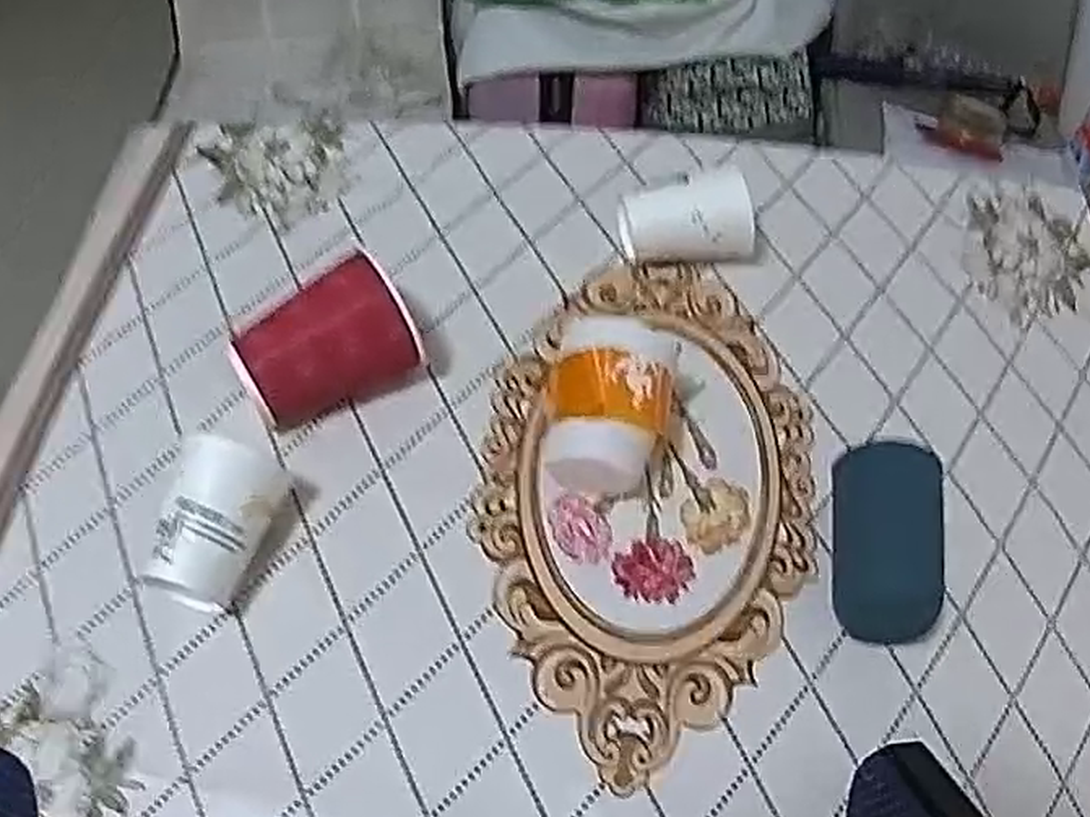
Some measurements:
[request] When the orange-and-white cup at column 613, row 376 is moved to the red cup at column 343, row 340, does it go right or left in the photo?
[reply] Left
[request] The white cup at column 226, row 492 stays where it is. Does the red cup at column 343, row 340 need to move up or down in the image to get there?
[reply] Down
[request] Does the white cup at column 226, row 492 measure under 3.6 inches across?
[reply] Yes
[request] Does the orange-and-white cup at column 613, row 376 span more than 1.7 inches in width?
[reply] Yes
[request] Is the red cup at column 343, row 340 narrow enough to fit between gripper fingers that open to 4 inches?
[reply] Yes
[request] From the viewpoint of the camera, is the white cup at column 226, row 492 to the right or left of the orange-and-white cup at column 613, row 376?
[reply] Left
